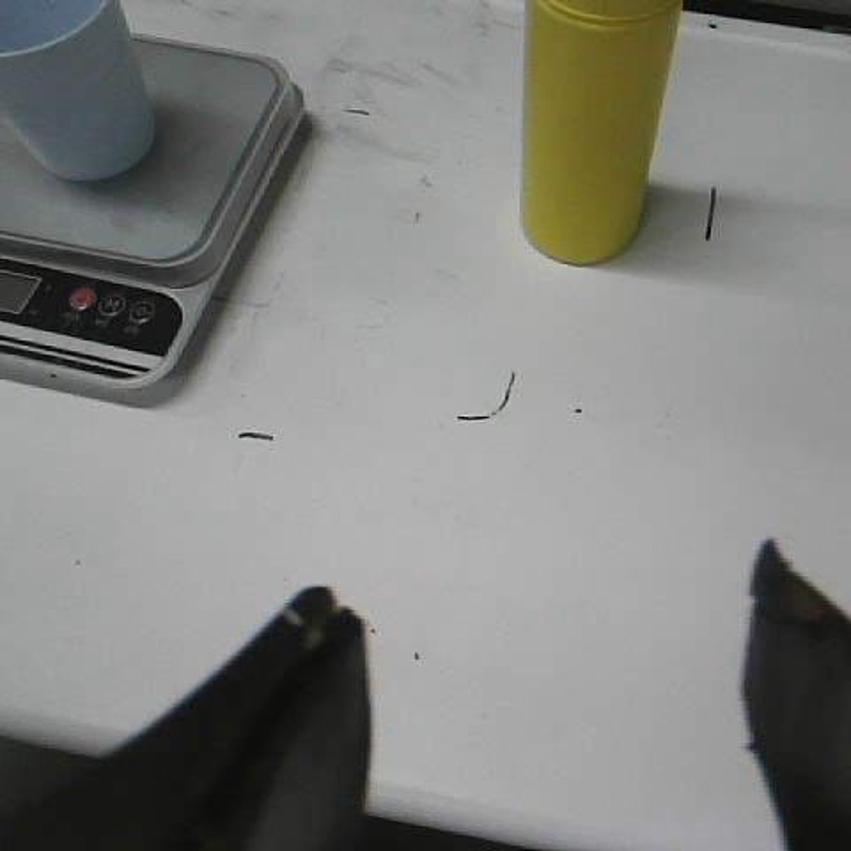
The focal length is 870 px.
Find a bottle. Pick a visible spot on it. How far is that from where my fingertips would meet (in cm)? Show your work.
Where the fingertips would meet: pixel (555, 644), depth ≈ 11.7 cm
Bottle: pixel (600, 54), depth ≈ 32.4 cm
Ahead = object depth - fingertip depth = 32.4 - 11.7 = 20.7 cm
Right of the fingertips ≈ 2.2 cm
Down from the fingertips ≈ -16.2 cm
Distance = √(ahead² + right² + down²) = √(20.7² + 2.2² + (-16.2)²) = 26.4 cm
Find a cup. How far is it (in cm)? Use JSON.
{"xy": [55, 70], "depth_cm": 35.6}
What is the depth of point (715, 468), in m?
0.403
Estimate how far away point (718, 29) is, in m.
0.557
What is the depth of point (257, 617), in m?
0.362
